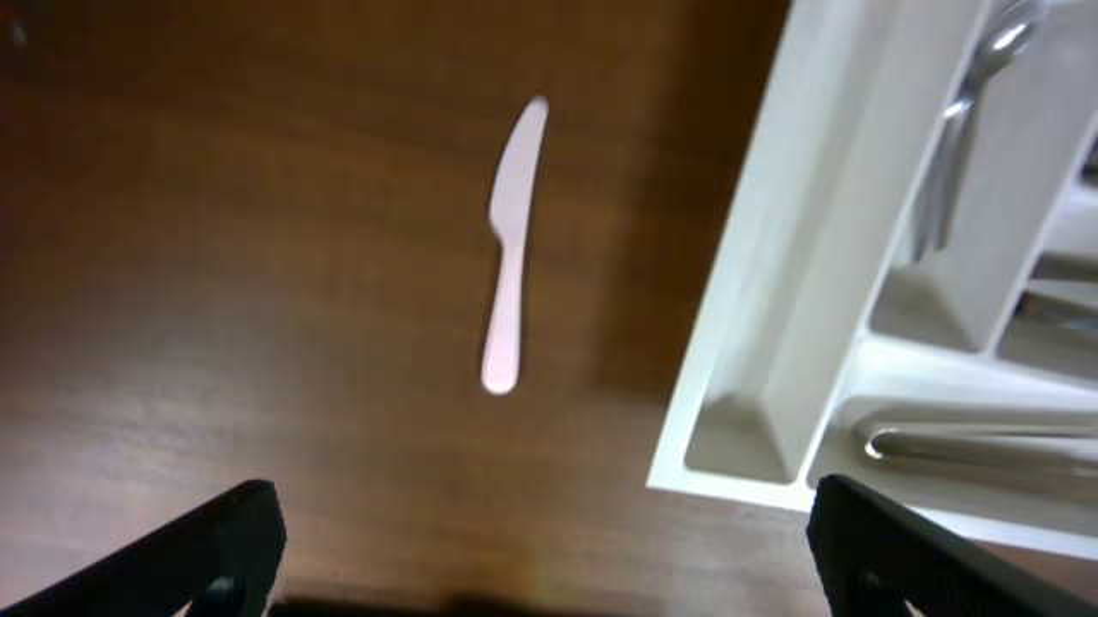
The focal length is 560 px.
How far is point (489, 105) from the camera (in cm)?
30.7
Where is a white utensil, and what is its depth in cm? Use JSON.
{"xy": [512, 189], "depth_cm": 32.0}
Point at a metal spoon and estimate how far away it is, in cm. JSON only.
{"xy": [1007, 35], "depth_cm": 30.4}
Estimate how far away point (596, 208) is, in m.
0.326
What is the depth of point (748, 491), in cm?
32.6
